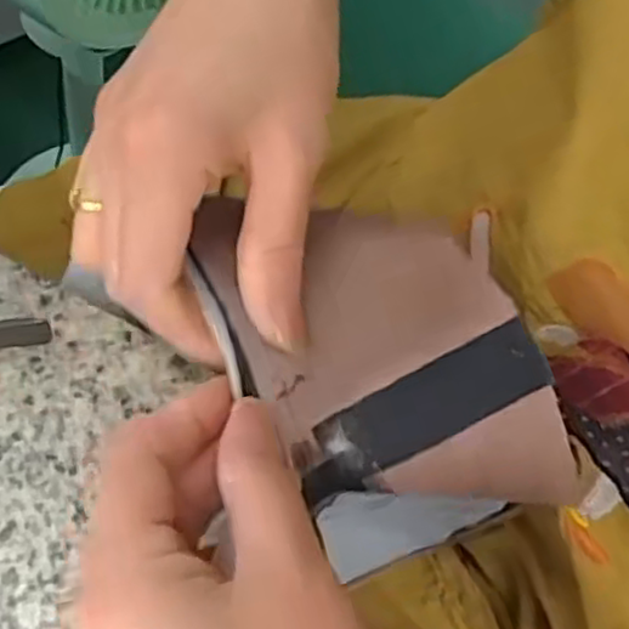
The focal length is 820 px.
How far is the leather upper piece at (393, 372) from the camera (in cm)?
22.5
